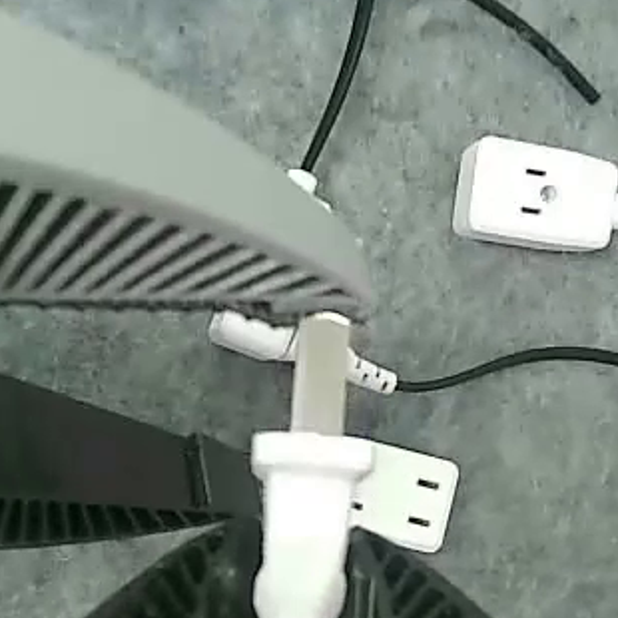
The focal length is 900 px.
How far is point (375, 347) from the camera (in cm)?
29.7
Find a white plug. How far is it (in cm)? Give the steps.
Pixel: (527, 194)
Opposite edges: (537, 247), (554, 147)
Span in the image = sqrt((554 - 537)^2 + (247 - 147)^2) = 101 px
Real span: about 3.2 cm
Depth = focal length * real span / span in the image = 900 * 3.2 / 101 = 28.5 cm
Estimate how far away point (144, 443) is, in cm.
15.1
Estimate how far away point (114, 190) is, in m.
0.090
